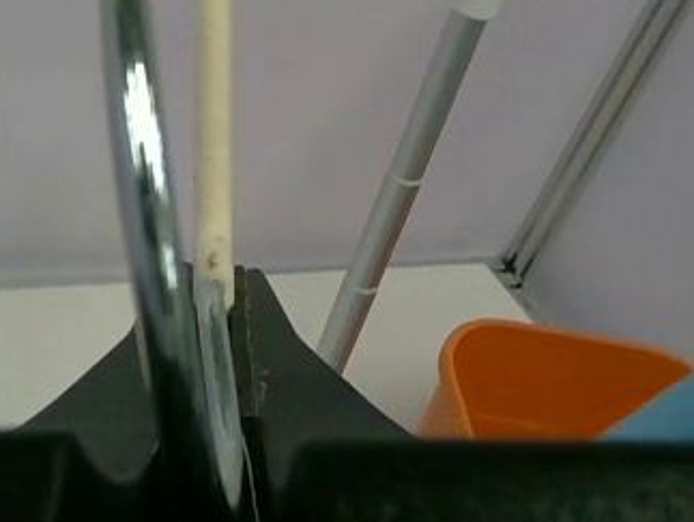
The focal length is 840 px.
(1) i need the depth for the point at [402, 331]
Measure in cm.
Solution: 94.4 cm
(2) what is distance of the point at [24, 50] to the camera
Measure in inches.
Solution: 25.7 in
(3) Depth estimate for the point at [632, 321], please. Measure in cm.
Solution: 102.7 cm
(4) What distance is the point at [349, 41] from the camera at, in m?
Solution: 0.801 m
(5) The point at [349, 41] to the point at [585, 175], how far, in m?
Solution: 0.405 m
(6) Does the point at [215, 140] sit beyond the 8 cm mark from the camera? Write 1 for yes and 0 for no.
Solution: 1
